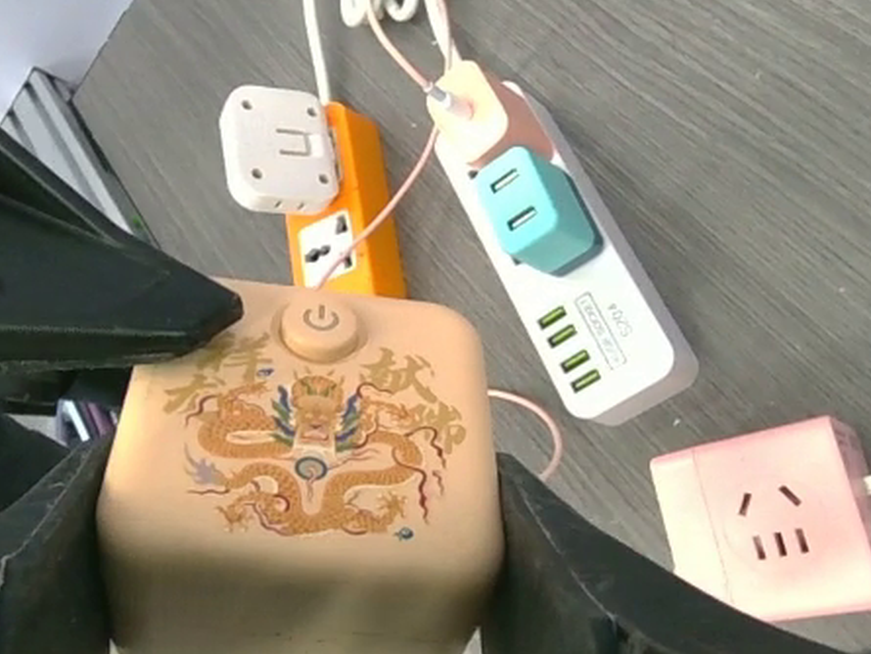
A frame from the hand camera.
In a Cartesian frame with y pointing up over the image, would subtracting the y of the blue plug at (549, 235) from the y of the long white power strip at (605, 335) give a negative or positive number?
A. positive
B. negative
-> B
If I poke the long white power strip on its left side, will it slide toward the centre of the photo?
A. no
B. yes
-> A
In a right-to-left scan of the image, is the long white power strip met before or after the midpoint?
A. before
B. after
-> A
